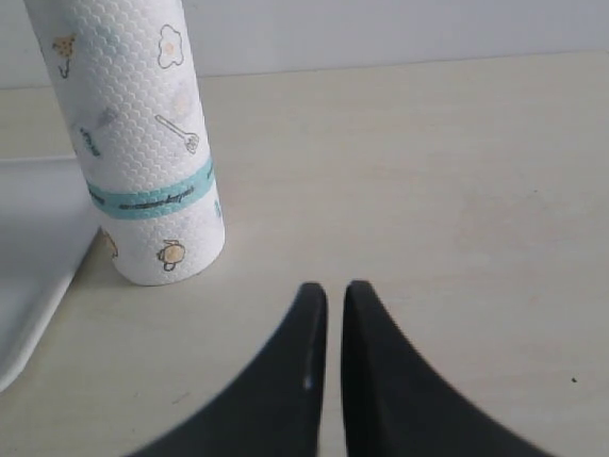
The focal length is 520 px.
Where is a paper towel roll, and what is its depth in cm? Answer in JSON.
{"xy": [102, 3], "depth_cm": 27.0}
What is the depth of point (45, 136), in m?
0.570
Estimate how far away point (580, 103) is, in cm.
56.0
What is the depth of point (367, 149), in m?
0.511
